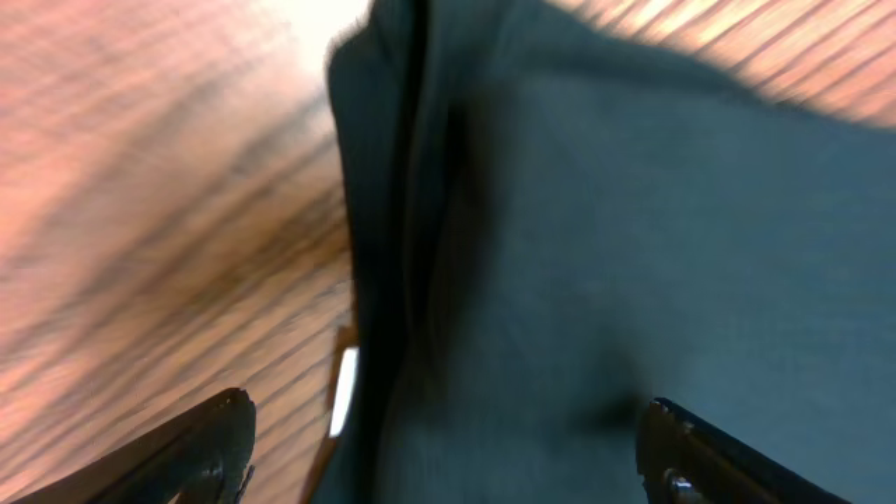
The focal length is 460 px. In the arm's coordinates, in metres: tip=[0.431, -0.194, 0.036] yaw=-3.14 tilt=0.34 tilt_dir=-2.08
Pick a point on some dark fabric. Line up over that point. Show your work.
Dark fabric: at (623, 238)
Going straight down, the gripper lands at: (425, 352)
Offset right in the picture: about 0.059 m
Offset up in the picture: about 0.032 m
Picture right, in the arm's axes = (cos(yaw), sin(yaw)) = (cos(-3.14), sin(-3.14)) = (-1.000, -0.002)
Picture up, in the arm's axes = (-sin(yaw), cos(yaw)) = (0.002, -1.000)
Move = offset right * picture right + offset up * picture up = 0.059 * (-1.000, -0.002) + 0.032 * (0.002, -1.000) = (-0.059, -0.032) m
New position = tip + move = (0.431, -0.194) + (-0.059, -0.032) = (0.372, -0.226) m
Distance to move = sqrt((-0.059)^2 + (-0.032)^2) = 0.067 m
Lined up before the move (within 0.02 m)? 0.067 >= 0.02, so no
